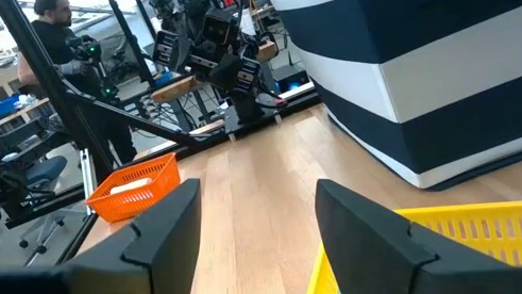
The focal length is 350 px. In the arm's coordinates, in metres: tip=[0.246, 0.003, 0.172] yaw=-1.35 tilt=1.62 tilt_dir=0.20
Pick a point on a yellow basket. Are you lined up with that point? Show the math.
Yellow basket: pixel (519, 231)
Going straight down, the gripper lands: below the picture
Gap right in the picture: about 0.138 m
Gap up in the picture: about 0.103 m
Picture right, in the arm's axes = (cos(yaw), sin(yaw)) = (cos(-1.35), sin(-1.35)) = (0.219, -0.976)
Picture up, in the arm's axes = (-sin(yaw), cos(yaw)) = (0.976, 0.219)
Move = gap right * picture right + gap up * picture up = 0.138 * (0.219, -0.976) + 0.103 * (0.976, 0.219) = (0.131, -0.112) m
New position = tip + move = (0.246, 0.003) + (0.131, -0.112) = (0.377, -0.109) m
Length of the move = sqrt(0.131^2 + (-0.112)^2) = 0.172 m
Lined up (within 0.02 m)? 0.172 >= 0.02, so no
